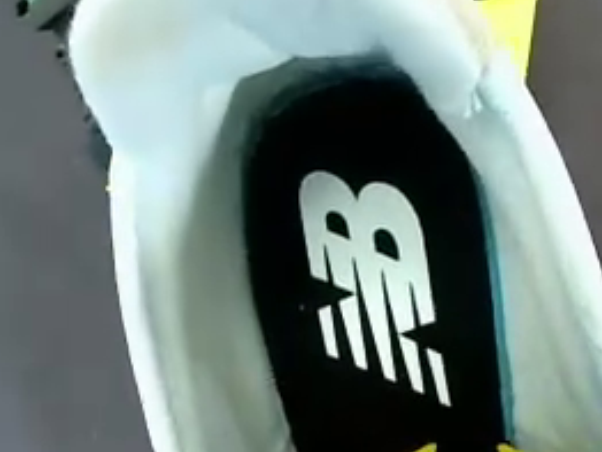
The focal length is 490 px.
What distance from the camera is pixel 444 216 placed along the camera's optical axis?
0.10 metres

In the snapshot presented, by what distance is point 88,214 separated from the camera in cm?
18.8

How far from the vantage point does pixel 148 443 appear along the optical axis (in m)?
0.18

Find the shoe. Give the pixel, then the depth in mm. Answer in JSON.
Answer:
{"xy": [164, 283], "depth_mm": 85}

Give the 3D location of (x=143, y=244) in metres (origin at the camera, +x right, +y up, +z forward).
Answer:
(-0.028, -0.003, 0.081)

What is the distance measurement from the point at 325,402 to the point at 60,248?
14.1 centimetres

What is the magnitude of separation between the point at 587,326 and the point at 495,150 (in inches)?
1.18

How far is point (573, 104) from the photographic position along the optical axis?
0.14 meters

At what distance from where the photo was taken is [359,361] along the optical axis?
0.11m

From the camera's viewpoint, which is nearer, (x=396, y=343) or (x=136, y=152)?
(x=136, y=152)

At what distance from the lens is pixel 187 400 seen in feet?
0.28

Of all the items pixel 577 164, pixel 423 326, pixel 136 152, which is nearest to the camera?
pixel 136 152

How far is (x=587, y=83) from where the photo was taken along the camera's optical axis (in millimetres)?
135

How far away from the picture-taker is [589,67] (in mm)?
135

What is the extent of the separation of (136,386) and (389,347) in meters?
0.12

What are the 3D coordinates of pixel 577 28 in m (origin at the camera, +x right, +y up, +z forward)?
(0.089, 0.071, 0.137)

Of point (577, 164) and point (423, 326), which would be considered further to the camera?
point (577, 164)

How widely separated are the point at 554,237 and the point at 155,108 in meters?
0.06
